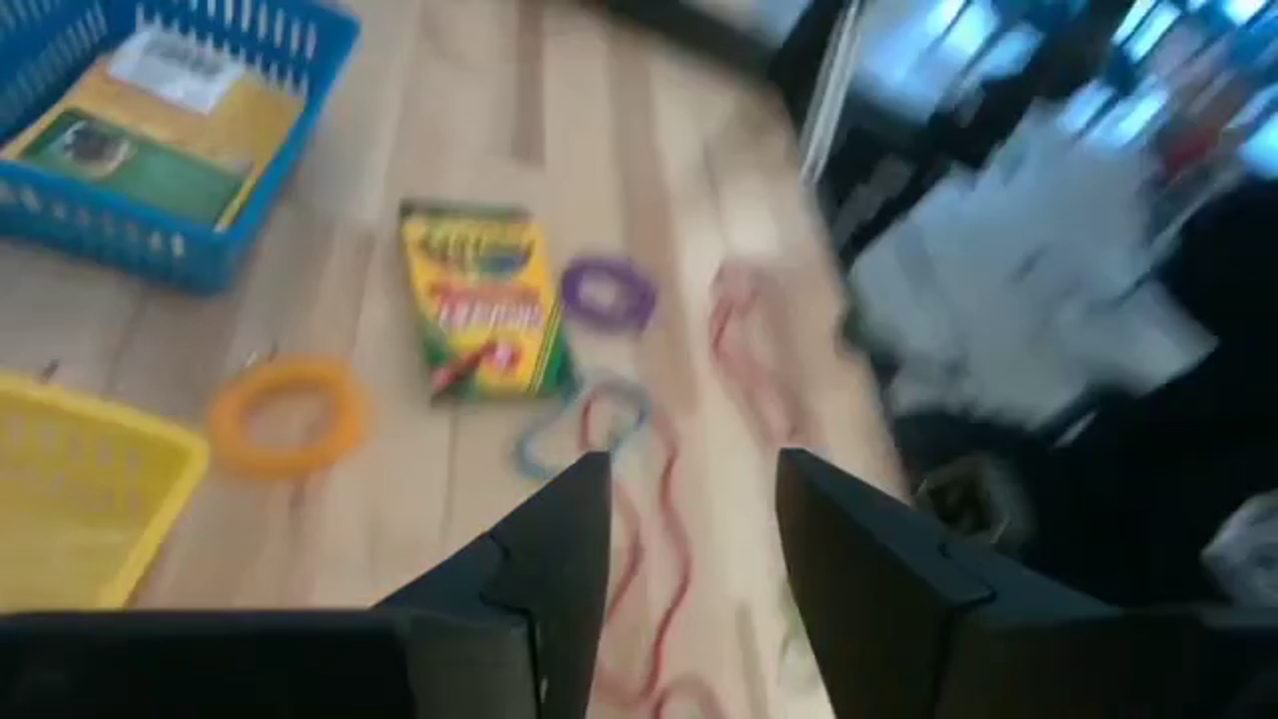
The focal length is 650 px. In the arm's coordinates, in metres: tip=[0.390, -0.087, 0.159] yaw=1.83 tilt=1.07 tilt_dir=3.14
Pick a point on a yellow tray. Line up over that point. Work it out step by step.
Yellow tray: pixel (104, 466)
Going straight down, the gripper lands at: (469, 685)
Gap right in the picture ≈ -0.122 m
Gap up in the picture ≈ 0.039 m
Picture right, in the arm's axes = (cos(yaw), sin(yaw)) = (cos(1.83), sin(1.83)) = (-0.256, 0.967)
Picture up, in the arm's axes = (-sin(yaw), cos(yaw)) = (-0.967, -0.256)
Move = gap right × picture right + gap up × picture up = -0.122 × (-0.256, 0.967) + 0.039 × (-0.967, -0.256) = (-0.006, -0.128) m
Target = tip + move = (0.390, -0.087) + (-0.006, -0.128) = (0.384, -0.215) m
Length of the move = √((-0.006)² + (-0.128)²) = 0.128 m
Lined up before the move (within 0.02 m)? 0.128 ≥ 0.02, so no
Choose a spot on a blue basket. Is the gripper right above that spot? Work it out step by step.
Blue basket: pixel (290, 36)
Going straight down, the gripper lands at: (469, 685)
Gap right in the picture ≈ -0.142 m
Gap up in the picture ≈ 0.257 m
Picture right, in the arm's axes = (cos(yaw), sin(yaw)) = (cos(1.83), sin(1.83)) = (-0.256, 0.967)
Picture up, in the arm's axes = (-sin(yaw), cos(yaw)) = (-0.967, -0.256)
Move = gap right × picture right + gap up × picture up = -0.142 × (-0.256, 0.967) + 0.257 × (-0.967, -0.256) = (-0.212, -0.203) m
Target = tip + move = (0.390, -0.087) + (-0.212, -0.203) = (0.178, -0.290) m
Length of the move = √((-0.212)² + (-0.203)²) = 0.294 m
Lined up (within 0.02 m)? 0.294 ≥ 0.02, so no
